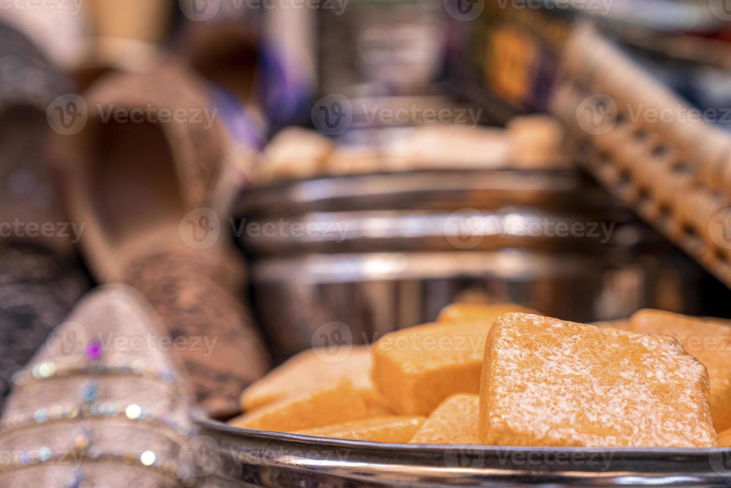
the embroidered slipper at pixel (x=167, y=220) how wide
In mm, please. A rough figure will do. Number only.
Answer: 90
